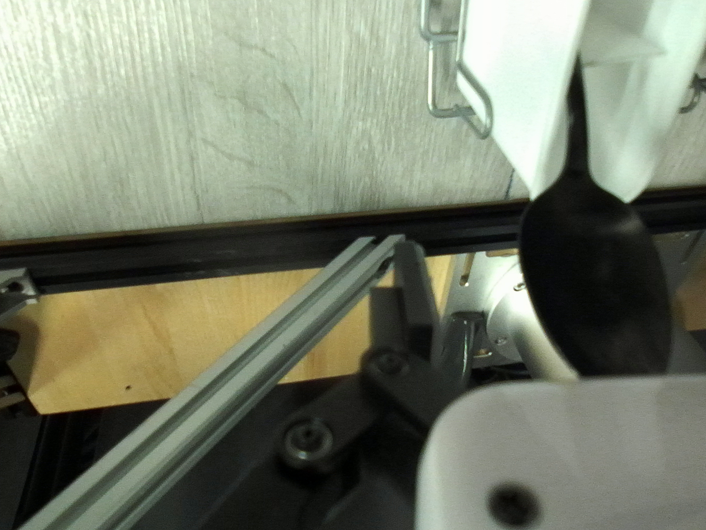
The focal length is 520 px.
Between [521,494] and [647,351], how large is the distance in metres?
0.08

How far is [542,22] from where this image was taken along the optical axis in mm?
159

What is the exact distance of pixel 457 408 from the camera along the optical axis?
83 mm

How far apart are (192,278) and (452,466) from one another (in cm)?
24.3

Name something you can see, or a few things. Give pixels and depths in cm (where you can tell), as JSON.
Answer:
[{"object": "black spoon", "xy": [595, 276], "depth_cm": 13.9}, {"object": "wire rack", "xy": [432, 79]}]

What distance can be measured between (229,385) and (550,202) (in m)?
0.14

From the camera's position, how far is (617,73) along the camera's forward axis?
6.72 inches

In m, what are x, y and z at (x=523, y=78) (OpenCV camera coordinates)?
(0.057, -0.063, 0.178)

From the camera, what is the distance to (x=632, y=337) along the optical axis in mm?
129

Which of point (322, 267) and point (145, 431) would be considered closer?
point (145, 431)

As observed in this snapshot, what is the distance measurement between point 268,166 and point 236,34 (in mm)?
67

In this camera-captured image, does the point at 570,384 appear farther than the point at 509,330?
No

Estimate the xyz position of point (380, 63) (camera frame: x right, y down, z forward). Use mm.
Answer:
(13, -94, 248)

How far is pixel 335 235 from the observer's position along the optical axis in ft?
0.98

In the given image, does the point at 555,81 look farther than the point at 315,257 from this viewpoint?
No

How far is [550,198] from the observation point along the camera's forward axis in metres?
0.16

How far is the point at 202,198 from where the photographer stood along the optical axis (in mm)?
281

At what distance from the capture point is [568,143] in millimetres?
159
